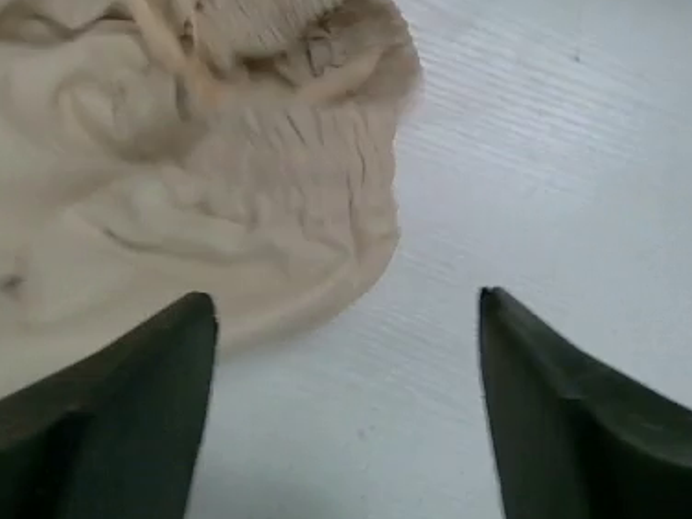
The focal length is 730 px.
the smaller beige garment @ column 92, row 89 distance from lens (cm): 36
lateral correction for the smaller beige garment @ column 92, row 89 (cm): left: 13
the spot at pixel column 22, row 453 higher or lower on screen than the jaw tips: lower
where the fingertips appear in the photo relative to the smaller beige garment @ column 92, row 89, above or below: below
